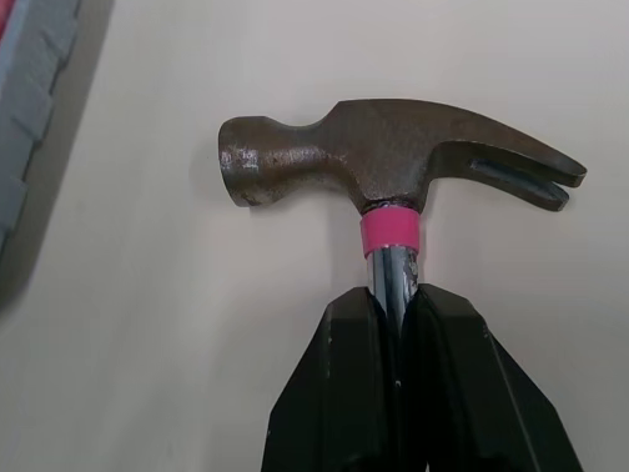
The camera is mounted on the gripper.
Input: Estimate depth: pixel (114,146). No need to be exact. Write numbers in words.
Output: Thirteen centimetres.
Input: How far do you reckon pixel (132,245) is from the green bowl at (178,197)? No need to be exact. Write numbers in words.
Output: Not in view.
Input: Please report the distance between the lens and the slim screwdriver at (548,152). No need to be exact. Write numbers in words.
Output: Slim screwdriver not visible.
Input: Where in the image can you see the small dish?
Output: No small dish visible.
